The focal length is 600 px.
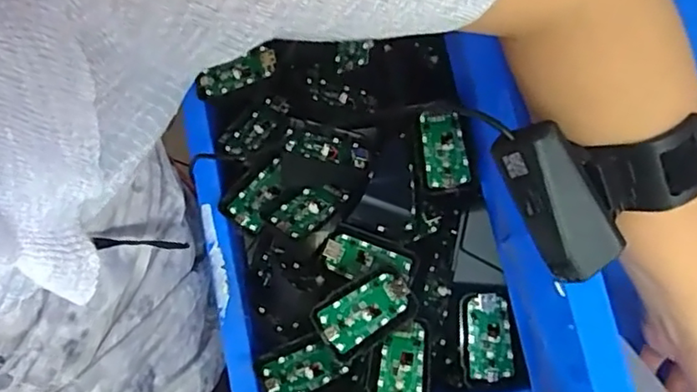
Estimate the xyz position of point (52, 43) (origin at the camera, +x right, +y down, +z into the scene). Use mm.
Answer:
(-84, -43, 167)

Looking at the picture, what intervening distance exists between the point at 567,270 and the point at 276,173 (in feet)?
0.826

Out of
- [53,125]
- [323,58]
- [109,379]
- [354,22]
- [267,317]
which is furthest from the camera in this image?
[323,58]

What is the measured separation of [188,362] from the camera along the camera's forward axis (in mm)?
456

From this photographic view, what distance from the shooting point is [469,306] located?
1.477 ft

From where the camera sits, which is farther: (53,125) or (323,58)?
(323,58)

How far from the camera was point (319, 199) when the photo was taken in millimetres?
449

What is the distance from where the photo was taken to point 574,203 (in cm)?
26.9

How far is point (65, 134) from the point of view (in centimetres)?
19.6

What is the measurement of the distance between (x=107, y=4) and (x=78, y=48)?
0.015 m

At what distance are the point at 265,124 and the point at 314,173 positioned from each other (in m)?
0.069

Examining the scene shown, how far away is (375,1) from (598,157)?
13.4 cm

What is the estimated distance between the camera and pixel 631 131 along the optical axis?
0.259 m

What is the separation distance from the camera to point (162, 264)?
0.445 meters

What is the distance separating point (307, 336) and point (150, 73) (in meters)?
0.277

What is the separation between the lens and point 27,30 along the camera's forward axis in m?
0.163

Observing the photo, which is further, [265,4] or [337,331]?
[337,331]

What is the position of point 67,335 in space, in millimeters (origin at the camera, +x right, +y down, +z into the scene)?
(-178, 88, 376)

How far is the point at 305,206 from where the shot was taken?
437 millimetres

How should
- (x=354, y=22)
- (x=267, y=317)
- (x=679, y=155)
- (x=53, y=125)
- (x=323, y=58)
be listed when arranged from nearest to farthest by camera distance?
(x=53, y=125), (x=354, y=22), (x=679, y=155), (x=267, y=317), (x=323, y=58)

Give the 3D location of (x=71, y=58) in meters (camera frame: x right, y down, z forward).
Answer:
(-0.081, -0.040, 0.173)

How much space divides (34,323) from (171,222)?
0.409 feet

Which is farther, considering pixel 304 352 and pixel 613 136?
pixel 304 352
